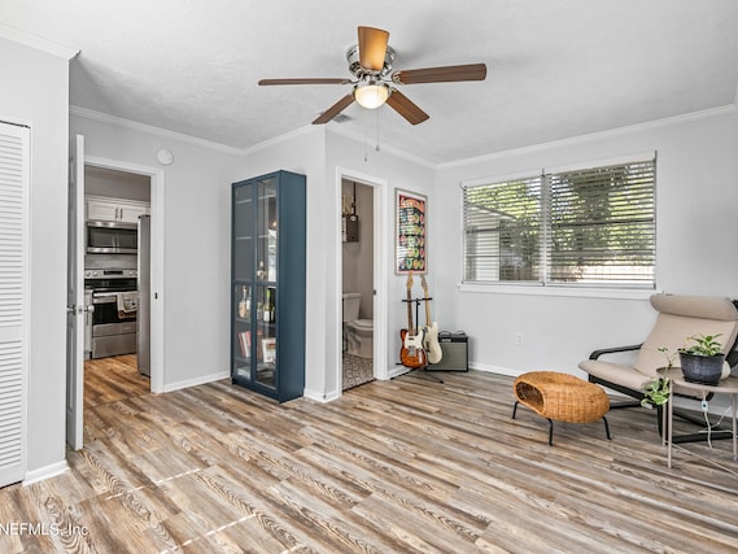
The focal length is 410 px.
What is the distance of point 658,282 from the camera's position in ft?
11.9

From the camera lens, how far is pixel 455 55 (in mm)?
2420

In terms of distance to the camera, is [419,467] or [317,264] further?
[317,264]

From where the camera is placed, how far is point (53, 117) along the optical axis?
2296 mm

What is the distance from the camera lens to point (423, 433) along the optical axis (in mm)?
2966

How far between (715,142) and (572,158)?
1057 mm

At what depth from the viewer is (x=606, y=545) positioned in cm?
182

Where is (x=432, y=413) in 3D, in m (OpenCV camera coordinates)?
(0.52, 1.12, 3.38)

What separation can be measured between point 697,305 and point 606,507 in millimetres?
1895

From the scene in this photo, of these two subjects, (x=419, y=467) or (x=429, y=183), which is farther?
(x=429, y=183)

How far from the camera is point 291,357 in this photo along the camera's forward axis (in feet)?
12.0

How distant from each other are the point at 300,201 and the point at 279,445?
205cm

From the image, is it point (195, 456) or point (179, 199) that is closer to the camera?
point (195, 456)

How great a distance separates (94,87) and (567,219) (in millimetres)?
4205

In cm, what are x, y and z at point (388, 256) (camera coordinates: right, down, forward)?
(20, -22, 433)

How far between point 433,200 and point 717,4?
10.4ft

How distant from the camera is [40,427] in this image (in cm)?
227

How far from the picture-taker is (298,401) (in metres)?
3.61

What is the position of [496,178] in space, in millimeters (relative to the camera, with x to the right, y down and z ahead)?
(1403, -1091, 4543)

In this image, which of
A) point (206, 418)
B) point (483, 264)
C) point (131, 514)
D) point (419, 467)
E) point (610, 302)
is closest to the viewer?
point (131, 514)

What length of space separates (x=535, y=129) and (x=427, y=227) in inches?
62.5

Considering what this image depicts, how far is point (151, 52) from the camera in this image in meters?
2.39

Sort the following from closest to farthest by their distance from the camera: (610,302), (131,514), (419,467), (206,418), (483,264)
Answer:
1. (131,514)
2. (419,467)
3. (206,418)
4. (610,302)
5. (483,264)
